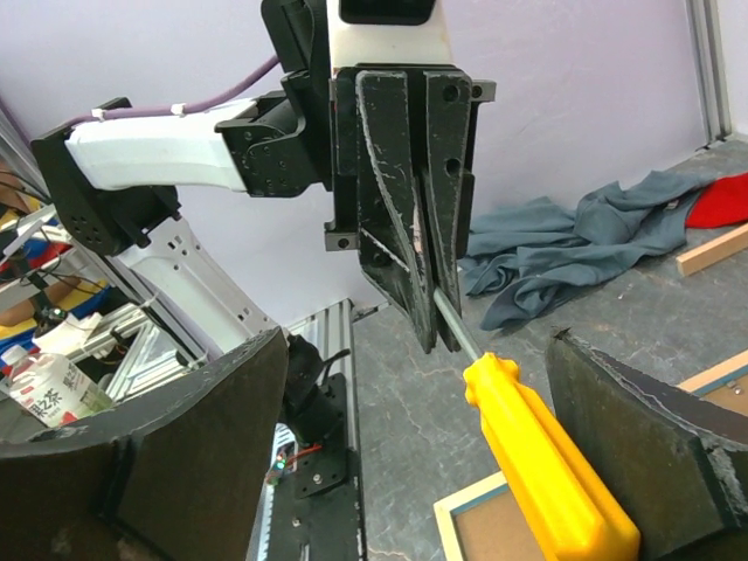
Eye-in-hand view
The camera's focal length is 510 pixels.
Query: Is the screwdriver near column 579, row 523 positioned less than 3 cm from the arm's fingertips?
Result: No.
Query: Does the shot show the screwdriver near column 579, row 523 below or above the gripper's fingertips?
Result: Below.
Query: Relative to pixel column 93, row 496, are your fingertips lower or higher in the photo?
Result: Higher.
